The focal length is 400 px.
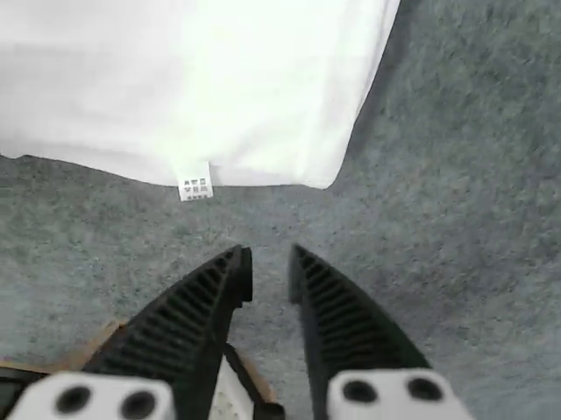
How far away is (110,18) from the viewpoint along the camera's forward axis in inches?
6.54

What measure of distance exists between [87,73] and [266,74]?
0.258 ft

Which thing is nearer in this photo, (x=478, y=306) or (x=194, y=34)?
(x=194, y=34)

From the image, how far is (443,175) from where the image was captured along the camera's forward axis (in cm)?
19.2

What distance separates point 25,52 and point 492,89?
0.666ft

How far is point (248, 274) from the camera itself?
0.404ft

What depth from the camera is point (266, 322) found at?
0.235 metres

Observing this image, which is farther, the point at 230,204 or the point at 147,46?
the point at 230,204

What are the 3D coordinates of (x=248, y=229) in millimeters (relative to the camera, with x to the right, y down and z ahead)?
(-14, 12, 208)

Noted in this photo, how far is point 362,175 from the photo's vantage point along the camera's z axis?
0.193 m

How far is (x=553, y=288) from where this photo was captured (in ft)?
0.717

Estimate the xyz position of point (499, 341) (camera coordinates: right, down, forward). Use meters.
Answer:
(0.132, 0.080, 0.236)

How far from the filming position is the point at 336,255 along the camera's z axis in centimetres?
21.4

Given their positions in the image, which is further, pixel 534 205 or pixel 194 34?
pixel 534 205

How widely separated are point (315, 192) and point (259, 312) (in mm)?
82

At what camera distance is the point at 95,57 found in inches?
6.81

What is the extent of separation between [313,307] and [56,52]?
15.6 centimetres

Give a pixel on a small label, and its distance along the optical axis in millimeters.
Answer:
[195, 188], 198 millimeters
